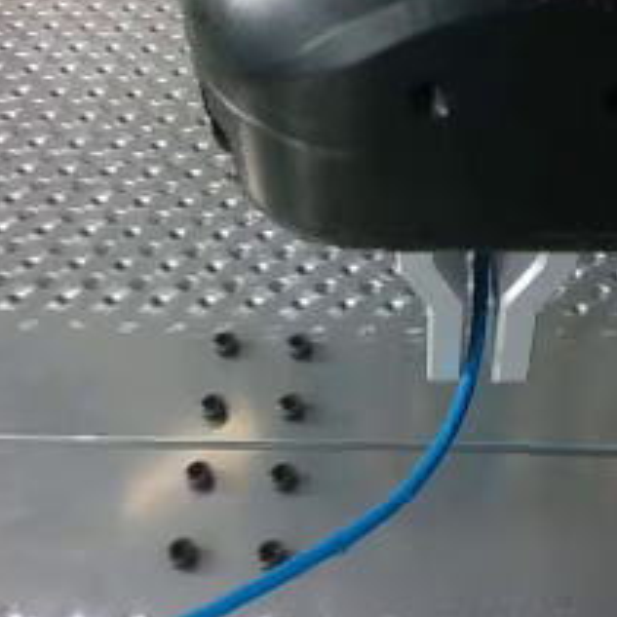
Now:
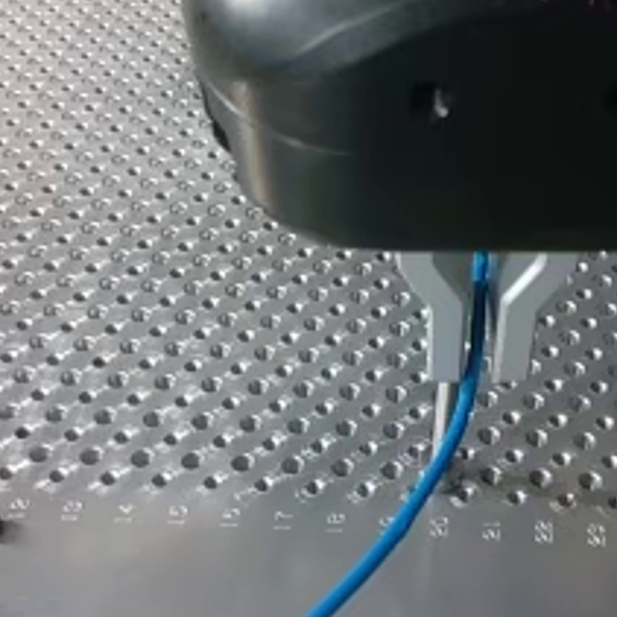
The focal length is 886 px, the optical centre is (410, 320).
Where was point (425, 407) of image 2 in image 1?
out of view
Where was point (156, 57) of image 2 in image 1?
out of view
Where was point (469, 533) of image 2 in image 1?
out of view
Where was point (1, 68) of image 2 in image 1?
out of view
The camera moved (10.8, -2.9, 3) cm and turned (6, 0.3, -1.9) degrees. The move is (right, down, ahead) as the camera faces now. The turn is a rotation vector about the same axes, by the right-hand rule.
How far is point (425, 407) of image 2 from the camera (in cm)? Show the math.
Match in image 1: out of view, so can't triangulate
Estimated depth ~ 38.1 cm
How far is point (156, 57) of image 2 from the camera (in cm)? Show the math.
Match in image 1: out of view, so can't triangulate
Estimated depth ~ 57.8 cm
